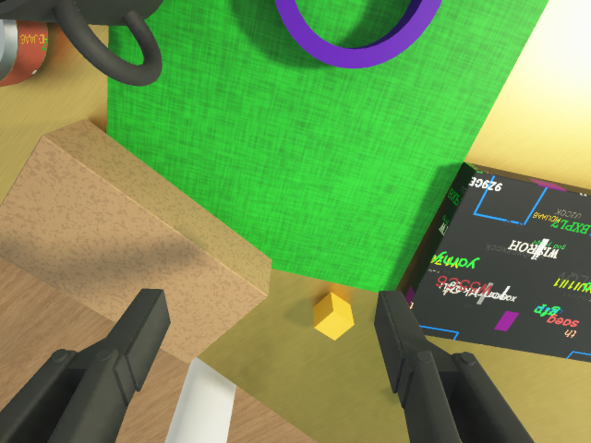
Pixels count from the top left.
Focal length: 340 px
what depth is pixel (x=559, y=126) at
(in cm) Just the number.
24.8

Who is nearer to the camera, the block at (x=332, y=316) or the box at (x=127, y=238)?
box

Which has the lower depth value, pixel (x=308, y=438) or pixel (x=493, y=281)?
pixel (x=493, y=281)

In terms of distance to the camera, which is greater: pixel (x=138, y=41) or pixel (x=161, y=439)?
pixel (x=161, y=439)

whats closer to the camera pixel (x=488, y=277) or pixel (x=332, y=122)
pixel (x=332, y=122)

